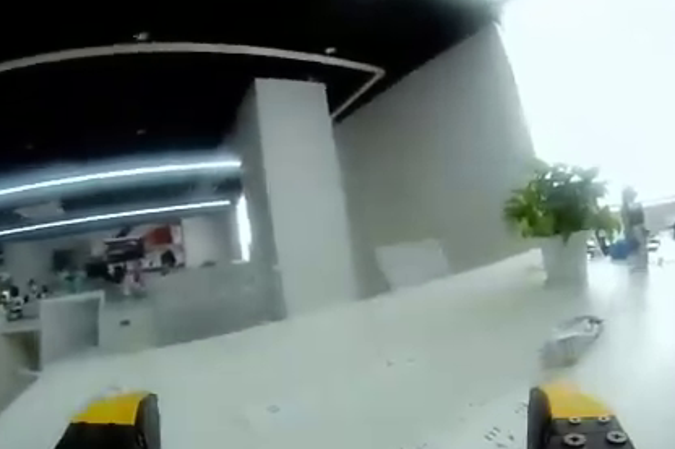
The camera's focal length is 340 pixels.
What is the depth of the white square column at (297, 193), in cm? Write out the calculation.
True span ≈ 86.3 cm
Opposite edges: (246, 202), (341, 187)
Span in the image = √((341 − 246)² + (202 − 187)²) = 96 px
Depth = focal length × true span ÷ span in the image = 340 × 86.3 ÷ 96 = 305.6 cm
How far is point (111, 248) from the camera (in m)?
3.769
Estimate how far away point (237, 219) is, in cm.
471.7
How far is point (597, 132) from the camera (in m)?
1.611
